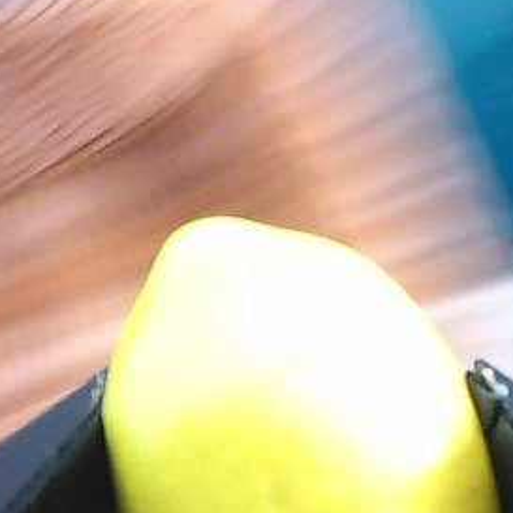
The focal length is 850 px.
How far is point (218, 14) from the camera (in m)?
0.266
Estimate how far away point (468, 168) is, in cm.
31.2
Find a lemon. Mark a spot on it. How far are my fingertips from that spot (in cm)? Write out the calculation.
Where the fingertips would meet: pixel (306, 424), depth ≈ 12.3 cm
Lemon: pixel (309, 508), depth ≈ 9.5 cm
Forward = object depth - fingertip depth = 9.5 - 12.3 = -2.8 cm
Right of the fingertips ≈ 0.0 cm
Down from the fingertips ≈ 0.3 cm
Distance = sqrt(forward^2 + right^2 + down^2) = sqrt((-2.8)^2 + 0.0^2 + 0.3^2) = 2.8 cm
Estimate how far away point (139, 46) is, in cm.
26.6
